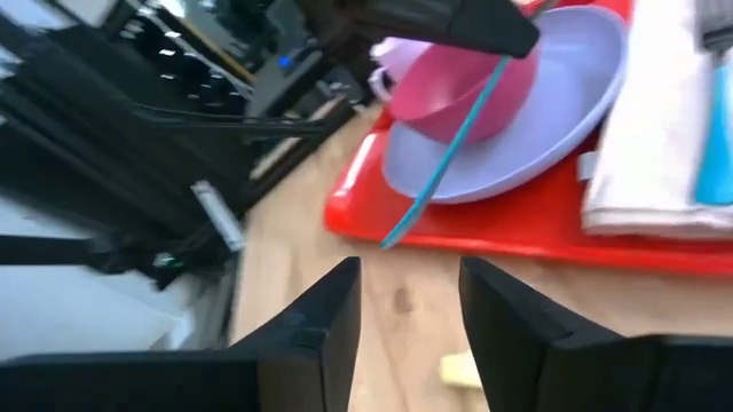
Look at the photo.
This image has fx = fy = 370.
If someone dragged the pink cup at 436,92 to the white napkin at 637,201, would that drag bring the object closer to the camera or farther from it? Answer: closer
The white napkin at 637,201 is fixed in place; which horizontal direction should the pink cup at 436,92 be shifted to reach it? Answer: right
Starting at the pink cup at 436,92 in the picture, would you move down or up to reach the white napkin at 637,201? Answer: down
